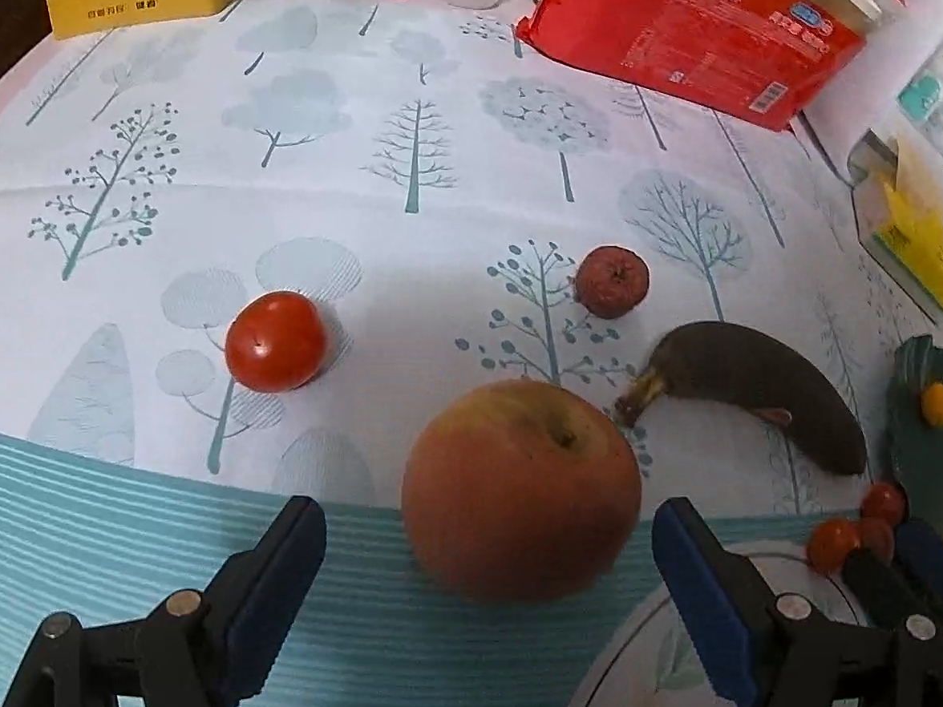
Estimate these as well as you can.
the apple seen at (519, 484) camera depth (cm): 11.6
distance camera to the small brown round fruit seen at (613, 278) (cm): 19.6
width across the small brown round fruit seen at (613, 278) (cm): 2.9
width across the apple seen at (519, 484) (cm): 6.6
